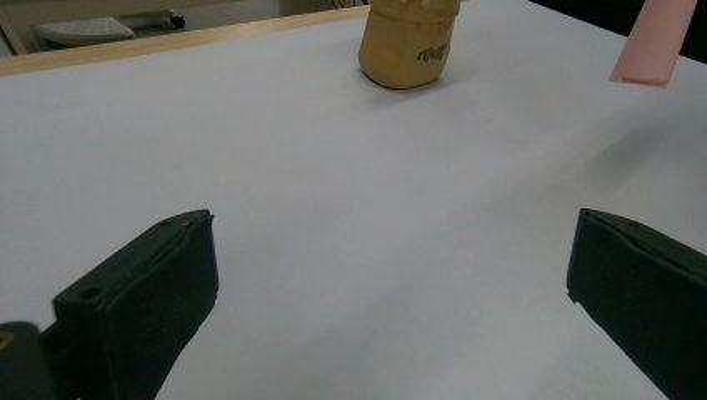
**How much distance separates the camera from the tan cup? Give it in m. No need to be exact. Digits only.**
0.30

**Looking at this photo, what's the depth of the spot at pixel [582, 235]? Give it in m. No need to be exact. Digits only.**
0.08

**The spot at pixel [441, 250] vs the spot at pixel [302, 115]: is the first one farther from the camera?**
no

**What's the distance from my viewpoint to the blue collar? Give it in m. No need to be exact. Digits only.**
not visible

